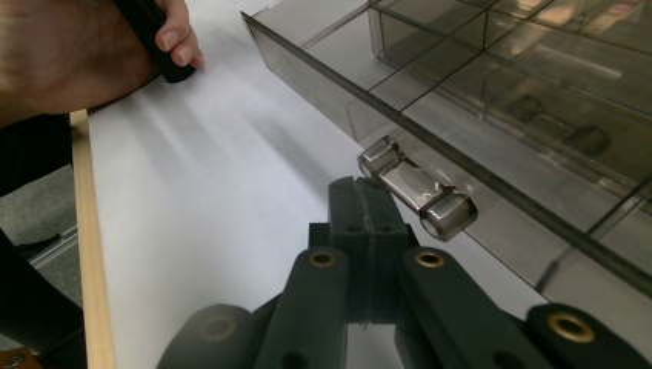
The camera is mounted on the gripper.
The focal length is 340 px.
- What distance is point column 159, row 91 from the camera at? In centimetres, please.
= 25.4
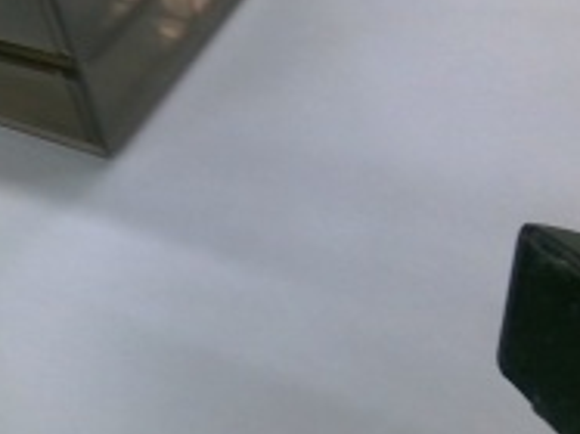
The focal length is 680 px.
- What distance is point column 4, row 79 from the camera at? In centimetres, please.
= 19.7
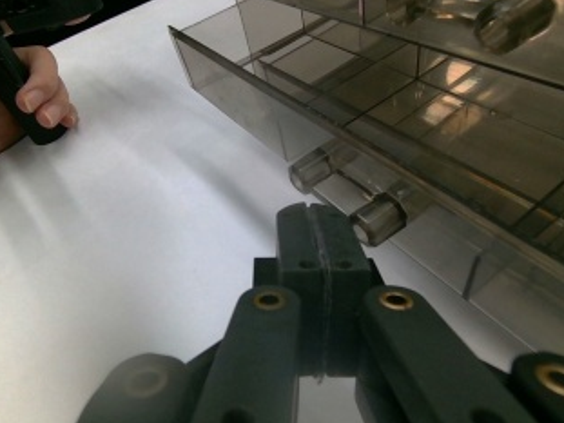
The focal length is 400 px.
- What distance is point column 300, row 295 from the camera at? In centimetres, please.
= 7.6
